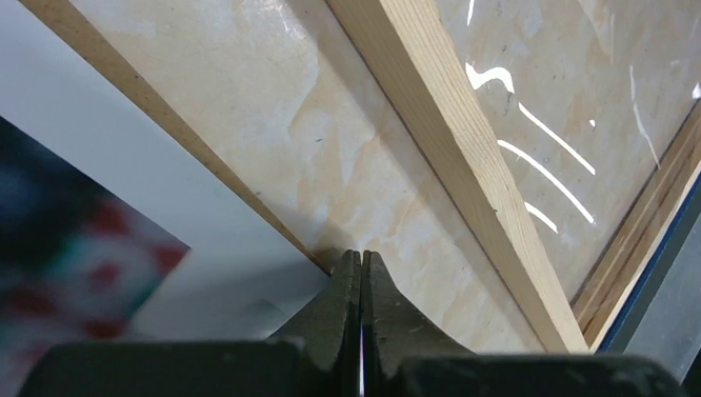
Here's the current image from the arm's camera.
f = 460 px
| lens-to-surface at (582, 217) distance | 27.0 cm |
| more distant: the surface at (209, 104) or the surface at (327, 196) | The surface at (327, 196) |
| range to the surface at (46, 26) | 8.1 cm |
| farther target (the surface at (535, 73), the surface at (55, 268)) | The surface at (535, 73) |
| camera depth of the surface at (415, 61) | 11.6 cm |
